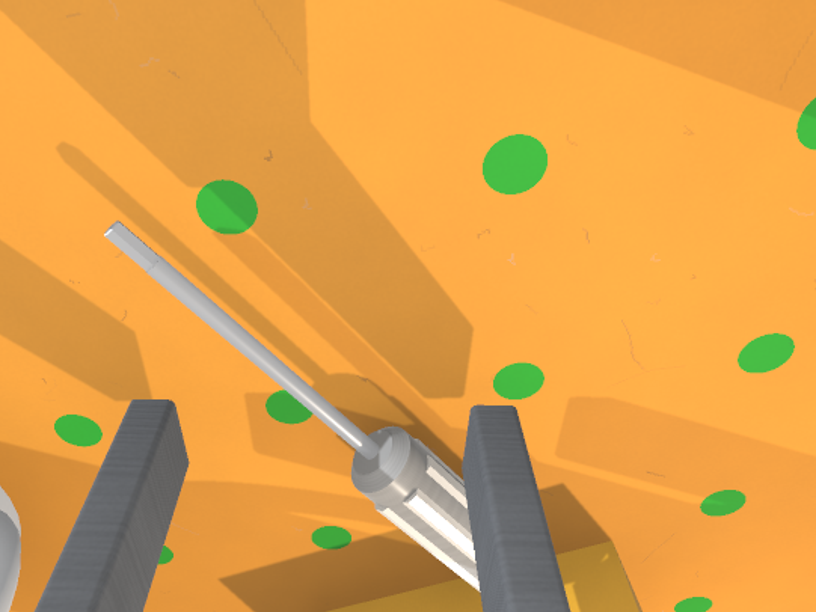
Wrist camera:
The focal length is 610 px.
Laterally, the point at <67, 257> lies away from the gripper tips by 5.3 centimetres to the left.
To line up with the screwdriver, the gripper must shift right.
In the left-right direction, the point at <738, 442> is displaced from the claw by 10.5 centimetres to the right.
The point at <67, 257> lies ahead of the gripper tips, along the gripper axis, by 1.0 centimetres.
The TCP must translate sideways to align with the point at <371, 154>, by 1.0 centimetres to the right.
